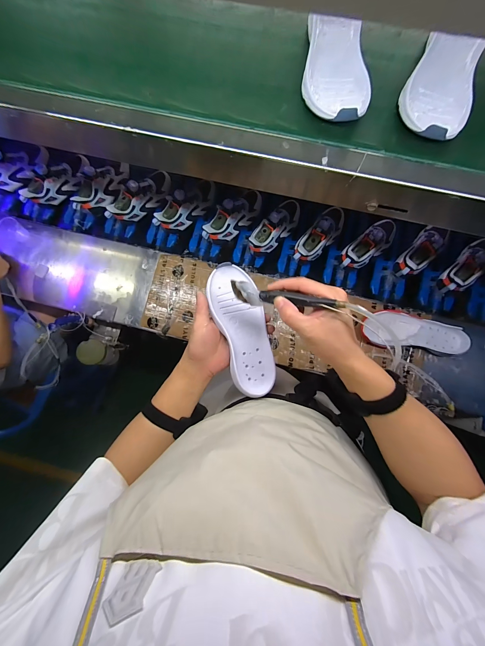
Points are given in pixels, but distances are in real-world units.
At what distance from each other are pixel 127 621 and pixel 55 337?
2.813 ft

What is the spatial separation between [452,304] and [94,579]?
2.856 ft

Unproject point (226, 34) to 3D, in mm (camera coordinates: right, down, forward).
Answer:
(-24, -429, 381)

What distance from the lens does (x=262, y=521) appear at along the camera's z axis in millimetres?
201

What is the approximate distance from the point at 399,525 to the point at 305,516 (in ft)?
0.280

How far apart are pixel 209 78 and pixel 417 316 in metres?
0.672

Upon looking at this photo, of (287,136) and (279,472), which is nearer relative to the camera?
(279,472)

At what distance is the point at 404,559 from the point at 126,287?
0.743 m

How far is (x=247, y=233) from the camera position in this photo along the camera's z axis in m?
0.757

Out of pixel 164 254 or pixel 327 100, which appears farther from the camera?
pixel 164 254

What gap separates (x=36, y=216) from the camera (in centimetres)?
76.6

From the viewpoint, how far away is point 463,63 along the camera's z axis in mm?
336

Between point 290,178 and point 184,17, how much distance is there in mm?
391

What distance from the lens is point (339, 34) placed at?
35.3cm

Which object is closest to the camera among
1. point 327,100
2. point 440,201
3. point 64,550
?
point 64,550

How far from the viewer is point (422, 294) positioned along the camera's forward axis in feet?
2.319

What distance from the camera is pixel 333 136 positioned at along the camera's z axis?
14.20 inches

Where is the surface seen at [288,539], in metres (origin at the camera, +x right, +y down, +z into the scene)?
(0.034, 0.160, 0.189)

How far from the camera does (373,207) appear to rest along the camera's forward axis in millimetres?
397

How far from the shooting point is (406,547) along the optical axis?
199 millimetres

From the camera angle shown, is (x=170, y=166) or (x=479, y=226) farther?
(x=170, y=166)

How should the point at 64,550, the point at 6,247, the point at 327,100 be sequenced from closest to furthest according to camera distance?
1. the point at 64,550
2. the point at 327,100
3. the point at 6,247

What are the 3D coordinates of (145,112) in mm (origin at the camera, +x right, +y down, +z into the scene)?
(-139, -302, 368)
